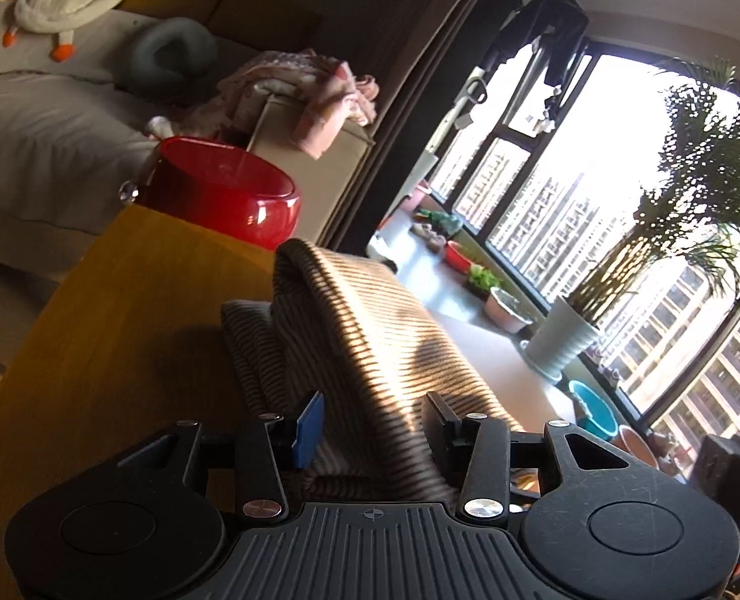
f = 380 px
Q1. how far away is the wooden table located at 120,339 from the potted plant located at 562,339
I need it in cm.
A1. As the crow flies, the potted plant located at 562,339 to the wooden table located at 120,339 is 190.4 cm.

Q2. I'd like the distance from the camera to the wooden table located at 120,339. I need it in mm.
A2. The distance from the camera to the wooden table located at 120,339 is 201 mm.

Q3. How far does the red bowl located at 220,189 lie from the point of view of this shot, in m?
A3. The red bowl located at 220,189 has a depth from the camera of 0.405 m.

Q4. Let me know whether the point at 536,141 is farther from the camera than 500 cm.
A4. Nope

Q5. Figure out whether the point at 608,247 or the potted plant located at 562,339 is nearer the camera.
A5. The nearer to the camera, of the potted plant located at 562,339 and the point at 608,247, is the potted plant located at 562,339.

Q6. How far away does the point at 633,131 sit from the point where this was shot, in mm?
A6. Seen from the camera, the point at 633,131 lies at a depth of 1906 mm.

